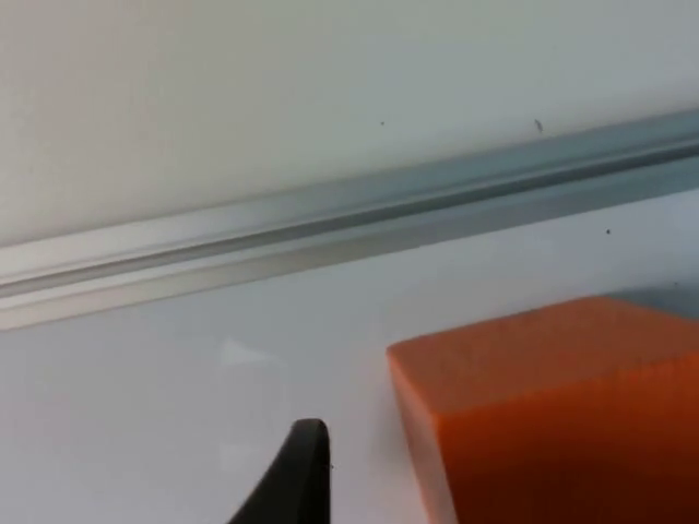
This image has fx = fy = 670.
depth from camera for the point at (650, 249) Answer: ~6.3 in
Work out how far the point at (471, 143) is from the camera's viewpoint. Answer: ~6.1 in
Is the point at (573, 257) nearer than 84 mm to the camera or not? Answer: no
